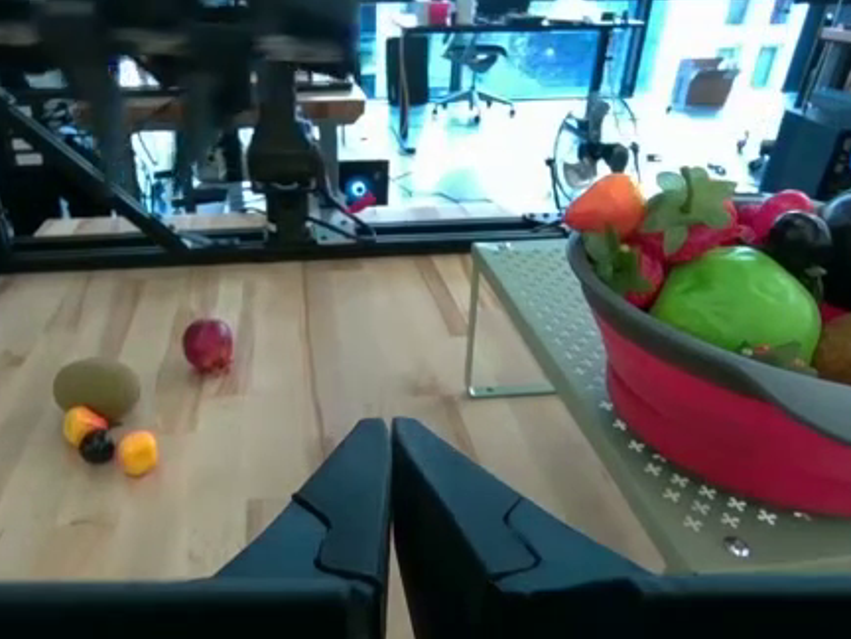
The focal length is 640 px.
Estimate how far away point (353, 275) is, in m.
0.773
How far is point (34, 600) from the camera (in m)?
0.036
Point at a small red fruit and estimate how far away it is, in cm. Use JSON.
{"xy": [207, 336], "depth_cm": 57.8}
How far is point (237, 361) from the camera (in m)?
0.609
